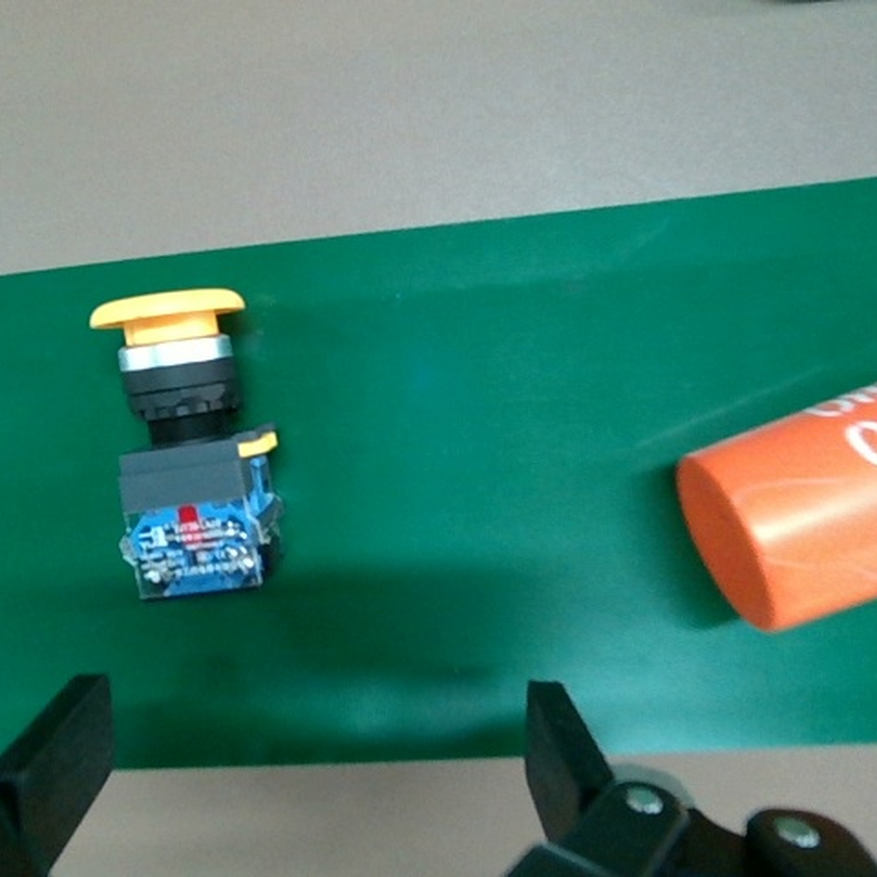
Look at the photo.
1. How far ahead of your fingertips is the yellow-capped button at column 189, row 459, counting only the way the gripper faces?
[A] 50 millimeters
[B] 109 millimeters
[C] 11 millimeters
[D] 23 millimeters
[D]
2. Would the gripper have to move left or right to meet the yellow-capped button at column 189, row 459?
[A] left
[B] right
[A]
